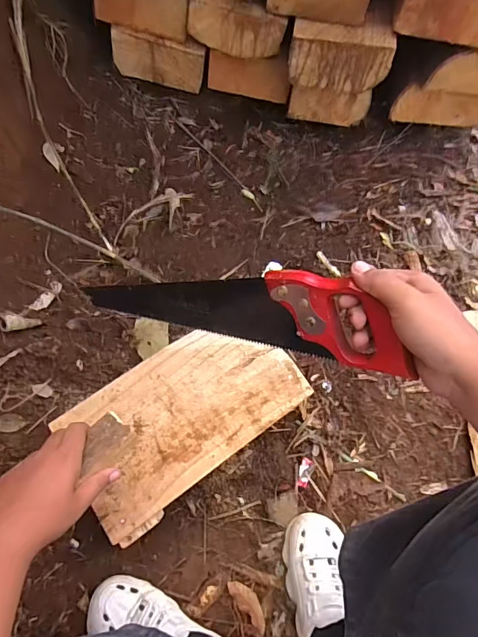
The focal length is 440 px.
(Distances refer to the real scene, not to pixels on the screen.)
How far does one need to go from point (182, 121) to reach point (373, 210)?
57.7 centimetres

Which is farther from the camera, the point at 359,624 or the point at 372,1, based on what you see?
the point at 372,1

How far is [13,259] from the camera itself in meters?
0.866

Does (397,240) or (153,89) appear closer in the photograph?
(397,240)

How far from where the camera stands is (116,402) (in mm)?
684

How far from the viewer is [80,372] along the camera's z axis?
837mm

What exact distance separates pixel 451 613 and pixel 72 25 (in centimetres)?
129.3

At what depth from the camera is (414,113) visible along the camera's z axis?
43.62 inches

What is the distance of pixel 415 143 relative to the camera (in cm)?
118.4

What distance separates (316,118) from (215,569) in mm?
1046

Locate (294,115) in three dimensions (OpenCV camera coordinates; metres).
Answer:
(0.144, -0.531, 1.139)

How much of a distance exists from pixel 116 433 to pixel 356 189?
2.735ft

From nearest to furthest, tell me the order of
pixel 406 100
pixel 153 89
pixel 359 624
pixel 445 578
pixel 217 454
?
1. pixel 445 578
2. pixel 359 624
3. pixel 217 454
4. pixel 406 100
5. pixel 153 89

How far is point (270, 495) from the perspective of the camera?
0.774 m

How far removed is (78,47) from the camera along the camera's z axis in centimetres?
106.5

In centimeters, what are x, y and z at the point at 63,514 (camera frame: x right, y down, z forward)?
(-17.3, 19.3, 43.1)

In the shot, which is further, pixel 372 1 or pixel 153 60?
pixel 153 60

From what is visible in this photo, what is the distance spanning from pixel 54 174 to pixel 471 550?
1.007 metres

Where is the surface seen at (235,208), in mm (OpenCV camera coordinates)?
(-8, -275, 1089)

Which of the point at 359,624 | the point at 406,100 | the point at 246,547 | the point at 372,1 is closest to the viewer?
the point at 359,624

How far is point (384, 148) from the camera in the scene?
117.6cm

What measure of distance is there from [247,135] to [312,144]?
17.9 cm

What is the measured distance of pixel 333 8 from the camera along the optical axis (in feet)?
3.069
